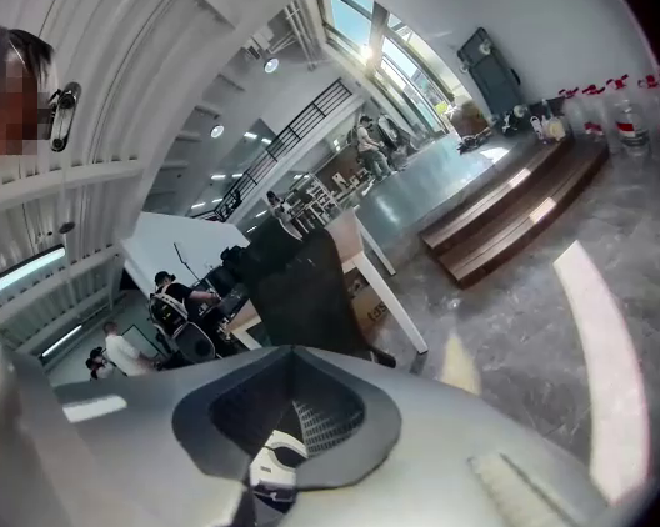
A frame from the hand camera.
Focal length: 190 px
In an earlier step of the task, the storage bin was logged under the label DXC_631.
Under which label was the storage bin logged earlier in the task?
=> The label DXC_631
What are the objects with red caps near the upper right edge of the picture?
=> They are clear bottles.
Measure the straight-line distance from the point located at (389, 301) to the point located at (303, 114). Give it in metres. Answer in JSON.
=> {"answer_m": 7.97}
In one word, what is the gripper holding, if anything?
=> Nothing
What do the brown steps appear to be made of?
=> Wood
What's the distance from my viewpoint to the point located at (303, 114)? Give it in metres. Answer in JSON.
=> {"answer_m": 6.08}
